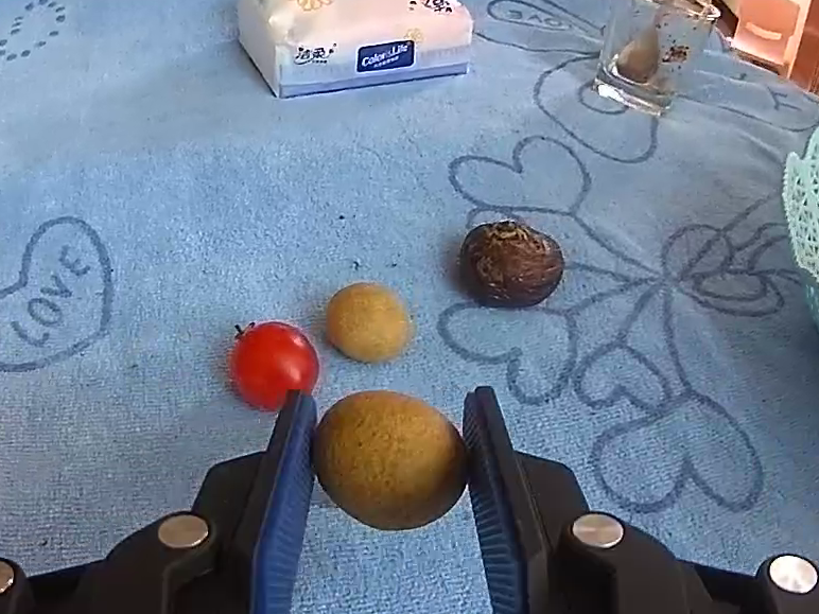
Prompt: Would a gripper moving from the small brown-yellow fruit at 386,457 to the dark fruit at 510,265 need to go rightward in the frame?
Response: yes

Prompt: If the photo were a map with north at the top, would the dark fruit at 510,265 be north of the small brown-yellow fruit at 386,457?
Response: yes

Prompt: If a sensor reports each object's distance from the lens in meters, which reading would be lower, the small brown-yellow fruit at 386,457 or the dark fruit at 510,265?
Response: the small brown-yellow fruit

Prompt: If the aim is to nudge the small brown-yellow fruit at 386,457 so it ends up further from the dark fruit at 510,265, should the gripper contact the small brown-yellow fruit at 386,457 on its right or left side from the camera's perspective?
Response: right

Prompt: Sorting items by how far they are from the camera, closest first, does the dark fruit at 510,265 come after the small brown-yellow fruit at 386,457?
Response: yes

